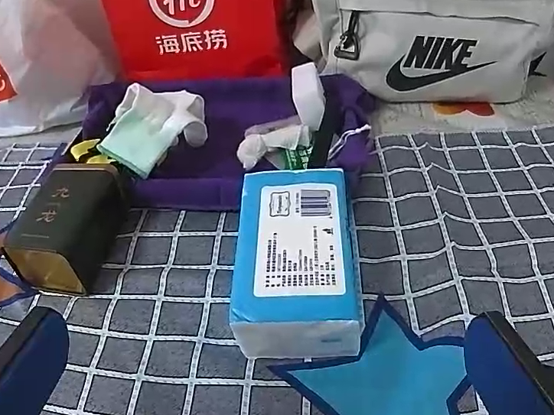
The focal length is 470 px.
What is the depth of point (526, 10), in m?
0.51
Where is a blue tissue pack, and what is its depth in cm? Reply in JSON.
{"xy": [294, 304], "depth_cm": 31.1}
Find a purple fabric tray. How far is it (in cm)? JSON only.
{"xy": [179, 190], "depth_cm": 45.7}
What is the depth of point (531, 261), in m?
0.37
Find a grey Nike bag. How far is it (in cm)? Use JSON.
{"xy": [412, 35], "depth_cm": 53.3}
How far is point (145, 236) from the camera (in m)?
0.45
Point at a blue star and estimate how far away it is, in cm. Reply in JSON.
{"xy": [387, 400], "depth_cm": 29.6}
